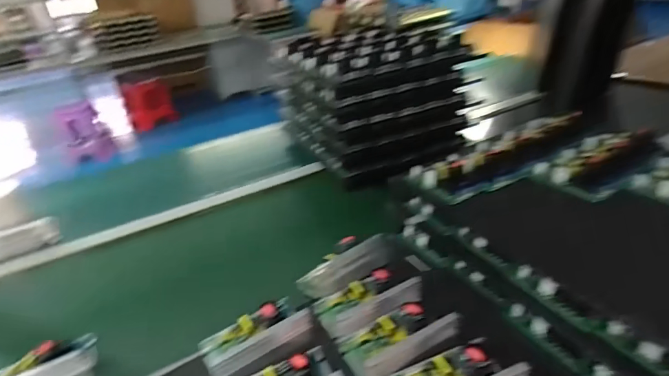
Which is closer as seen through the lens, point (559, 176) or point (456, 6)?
point (559, 176)

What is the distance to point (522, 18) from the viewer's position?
1.98 metres

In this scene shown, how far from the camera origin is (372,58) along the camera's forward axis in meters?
0.91

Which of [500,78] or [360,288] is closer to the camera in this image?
[360,288]

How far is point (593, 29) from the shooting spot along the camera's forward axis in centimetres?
108.7

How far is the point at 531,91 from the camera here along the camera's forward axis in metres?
1.25

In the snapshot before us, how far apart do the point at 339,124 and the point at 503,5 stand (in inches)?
62.42

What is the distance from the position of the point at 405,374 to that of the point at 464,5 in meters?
2.05

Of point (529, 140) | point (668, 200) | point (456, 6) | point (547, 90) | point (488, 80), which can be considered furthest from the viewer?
point (456, 6)

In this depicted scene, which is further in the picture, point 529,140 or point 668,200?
point 529,140

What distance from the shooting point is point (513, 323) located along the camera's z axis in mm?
532

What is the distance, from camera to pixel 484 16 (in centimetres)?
210.7

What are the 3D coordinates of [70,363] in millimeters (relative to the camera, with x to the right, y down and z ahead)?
(-360, 239, 559)

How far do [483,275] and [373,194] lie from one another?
39.3cm

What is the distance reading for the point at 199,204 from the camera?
0.97 meters

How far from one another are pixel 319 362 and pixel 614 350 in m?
0.32

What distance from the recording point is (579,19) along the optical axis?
1.11 meters

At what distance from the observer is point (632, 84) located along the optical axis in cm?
151.3

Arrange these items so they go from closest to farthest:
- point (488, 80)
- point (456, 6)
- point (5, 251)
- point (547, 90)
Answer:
point (5, 251)
point (547, 90)
point (488, 80)
point (456, 6)

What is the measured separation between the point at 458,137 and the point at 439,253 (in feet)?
1.50

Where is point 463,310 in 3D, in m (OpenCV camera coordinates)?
(0.194, 0.184, 0.614)

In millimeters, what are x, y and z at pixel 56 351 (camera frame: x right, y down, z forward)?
(-389, 228, 572)

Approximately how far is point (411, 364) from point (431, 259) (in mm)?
194
